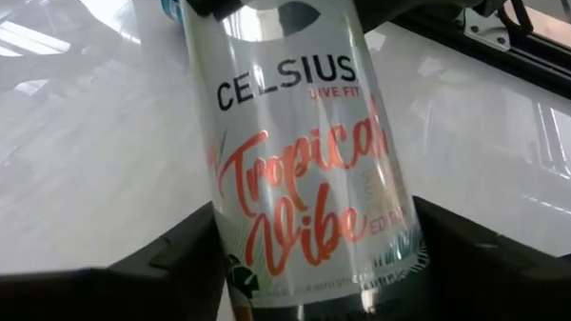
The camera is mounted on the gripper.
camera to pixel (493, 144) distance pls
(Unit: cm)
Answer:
26.8
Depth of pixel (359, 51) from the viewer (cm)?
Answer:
8.4
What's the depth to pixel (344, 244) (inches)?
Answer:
2.7
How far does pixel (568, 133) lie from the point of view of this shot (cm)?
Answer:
30.2
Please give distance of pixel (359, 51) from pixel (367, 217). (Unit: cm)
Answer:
4.5
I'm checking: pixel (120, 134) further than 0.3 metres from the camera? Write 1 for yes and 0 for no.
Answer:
0
